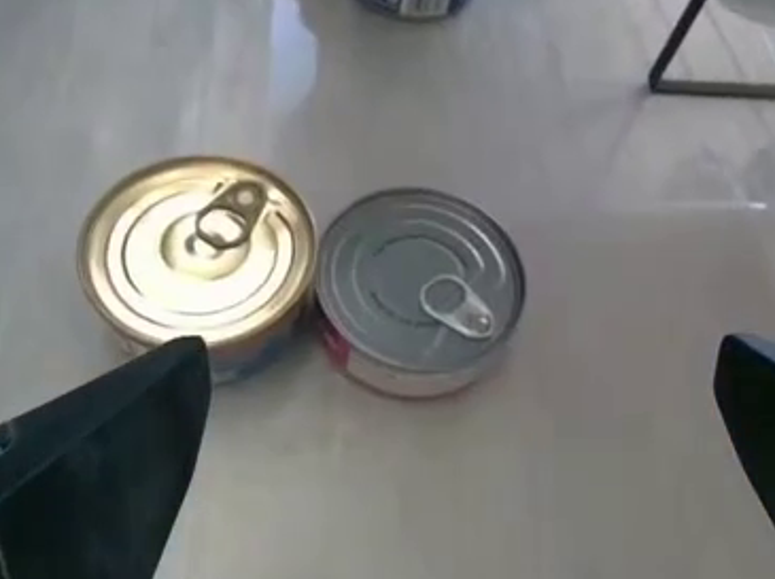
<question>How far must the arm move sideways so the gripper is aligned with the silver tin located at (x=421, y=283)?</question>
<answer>Left by 0.8 centimetres.</answer>
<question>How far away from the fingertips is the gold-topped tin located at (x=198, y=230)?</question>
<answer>18.3 centimetres.</answer>
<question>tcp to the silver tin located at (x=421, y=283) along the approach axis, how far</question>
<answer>15.6 centimetres.</answer>
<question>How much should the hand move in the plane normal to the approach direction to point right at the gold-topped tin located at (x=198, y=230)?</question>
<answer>Left by 9.3 centimetres, down by 2.6 centimetres.</answer>
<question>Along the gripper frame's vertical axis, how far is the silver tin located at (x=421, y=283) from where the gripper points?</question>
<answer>Down by 4.9 centimetres.</answer>
